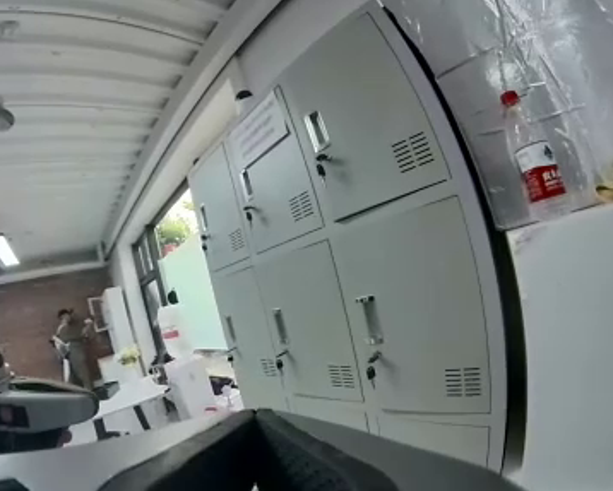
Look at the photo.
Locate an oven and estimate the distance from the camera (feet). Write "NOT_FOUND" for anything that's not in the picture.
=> NOT_FOUND
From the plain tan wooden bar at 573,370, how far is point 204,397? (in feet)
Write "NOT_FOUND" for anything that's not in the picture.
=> NOT_FOUND
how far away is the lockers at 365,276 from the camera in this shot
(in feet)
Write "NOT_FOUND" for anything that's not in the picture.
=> The camera is 1.9 feet from the lockers at 365,276.
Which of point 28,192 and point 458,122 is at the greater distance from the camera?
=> Point 28,192 is further.
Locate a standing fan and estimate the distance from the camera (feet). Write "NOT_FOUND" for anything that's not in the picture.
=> NOT_FOUND
